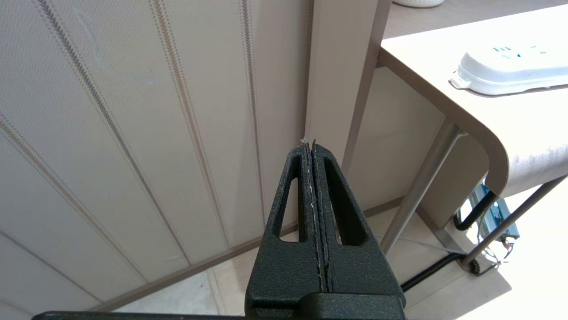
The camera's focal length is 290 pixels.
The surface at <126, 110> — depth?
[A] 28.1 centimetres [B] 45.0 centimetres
[B]
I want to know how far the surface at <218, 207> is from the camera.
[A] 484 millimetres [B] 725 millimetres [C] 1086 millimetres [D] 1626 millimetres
[B]
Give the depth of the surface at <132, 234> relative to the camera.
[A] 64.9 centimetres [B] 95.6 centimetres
[A]
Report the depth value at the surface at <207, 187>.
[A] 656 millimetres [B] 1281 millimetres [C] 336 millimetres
[A]
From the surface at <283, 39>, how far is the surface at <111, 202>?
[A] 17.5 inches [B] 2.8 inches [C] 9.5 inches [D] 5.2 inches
[A]
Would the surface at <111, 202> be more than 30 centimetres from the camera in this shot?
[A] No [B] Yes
[B]
